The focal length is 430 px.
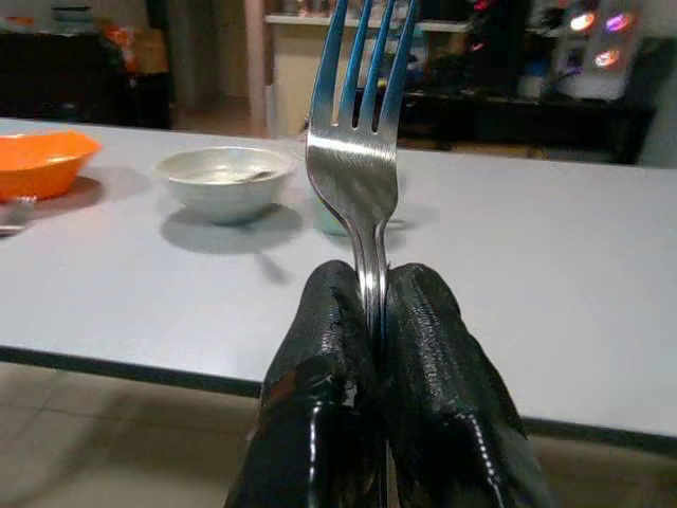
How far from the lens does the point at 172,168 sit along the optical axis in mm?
507

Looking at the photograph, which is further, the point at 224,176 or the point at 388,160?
the point at 224,176

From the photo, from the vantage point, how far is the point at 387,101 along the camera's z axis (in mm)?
115

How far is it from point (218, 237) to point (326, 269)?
38.7 centimetres

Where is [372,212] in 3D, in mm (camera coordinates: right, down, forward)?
(9, -10, 110)

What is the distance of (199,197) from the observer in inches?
17.27

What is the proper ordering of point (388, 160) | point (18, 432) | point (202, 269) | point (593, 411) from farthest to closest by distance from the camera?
point (18, 432), point (202, 269), point (593, 411), point (388, 160)

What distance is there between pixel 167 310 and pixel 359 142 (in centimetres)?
27.0

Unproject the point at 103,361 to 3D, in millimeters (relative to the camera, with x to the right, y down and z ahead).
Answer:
(-153, 72, 280)

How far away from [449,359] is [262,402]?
0.091ft

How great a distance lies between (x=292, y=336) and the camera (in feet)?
0.22

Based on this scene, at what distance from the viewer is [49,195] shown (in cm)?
53.3

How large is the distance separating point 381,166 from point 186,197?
371mm

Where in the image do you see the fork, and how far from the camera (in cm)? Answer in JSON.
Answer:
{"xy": [355, 160], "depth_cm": 11.4}

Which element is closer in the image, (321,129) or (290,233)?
(321,129)

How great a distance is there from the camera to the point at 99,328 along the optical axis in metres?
0.31

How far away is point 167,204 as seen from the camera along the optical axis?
529 mm

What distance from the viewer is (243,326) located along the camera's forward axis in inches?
12.60
